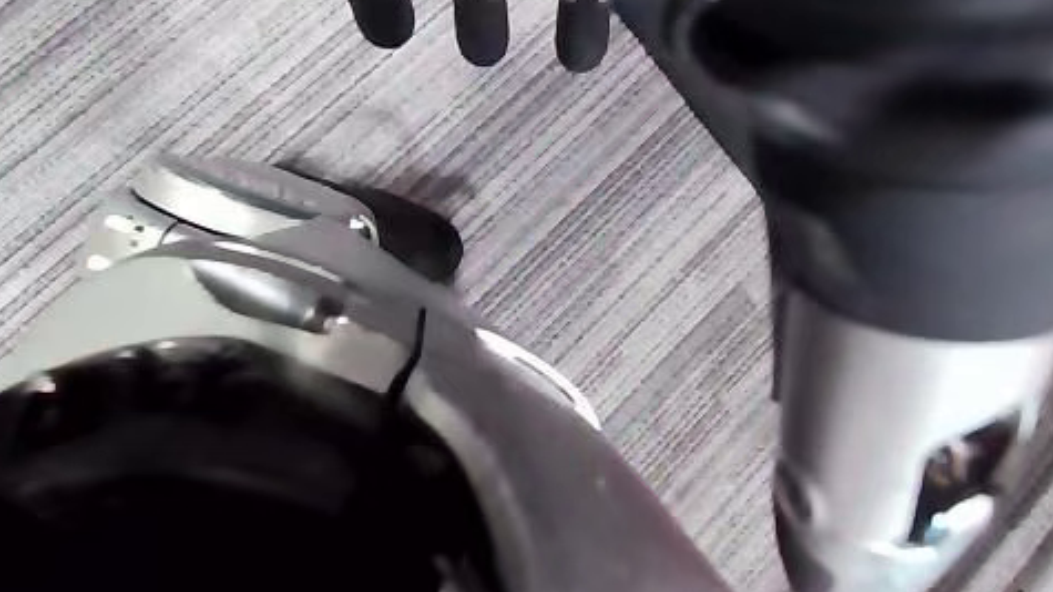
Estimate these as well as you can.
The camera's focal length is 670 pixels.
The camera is 0.58 m above the floor.
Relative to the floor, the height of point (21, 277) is 0.00 m.
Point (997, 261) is 0.52 m above the floor.
